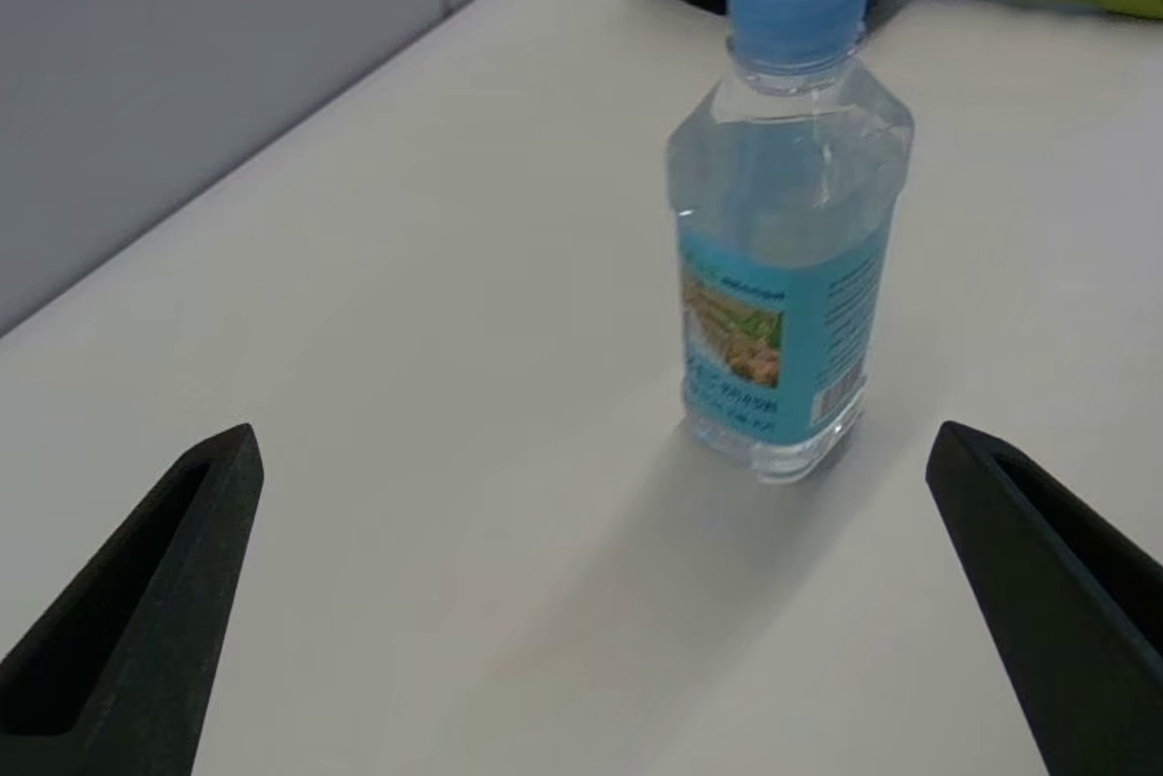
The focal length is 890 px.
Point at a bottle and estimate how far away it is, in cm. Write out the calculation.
Position in the image: (792, 145)
Endpoints: (672, 206), (885, 246)
Apparent size = √((885 - 672)² + (246 - 206)²) = 217 px
Physical size ≈ 6.1 cm
Depth = focal length · physical size / apparent size = 890 · 6.1 / 217 = 25.0 cm
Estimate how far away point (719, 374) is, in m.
0.30
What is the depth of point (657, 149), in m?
0.46
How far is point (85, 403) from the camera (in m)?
0.42
